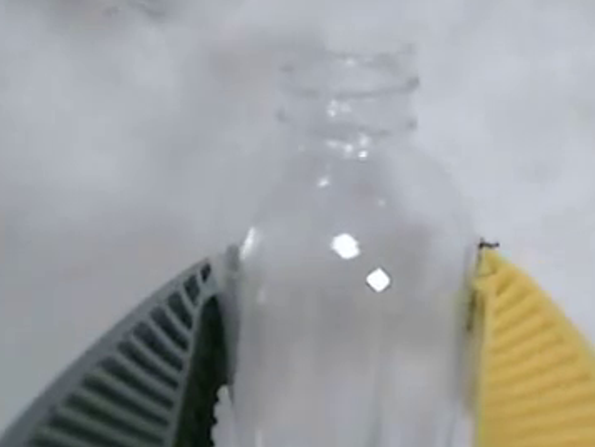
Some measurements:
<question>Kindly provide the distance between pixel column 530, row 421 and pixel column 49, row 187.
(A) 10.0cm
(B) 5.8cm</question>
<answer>A</answer>
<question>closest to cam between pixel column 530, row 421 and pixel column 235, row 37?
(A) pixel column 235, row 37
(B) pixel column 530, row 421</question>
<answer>B</answer>
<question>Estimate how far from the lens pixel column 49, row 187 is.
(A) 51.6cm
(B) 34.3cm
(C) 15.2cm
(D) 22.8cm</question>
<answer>C</answer>
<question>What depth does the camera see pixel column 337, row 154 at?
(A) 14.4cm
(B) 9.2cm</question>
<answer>A</answer>
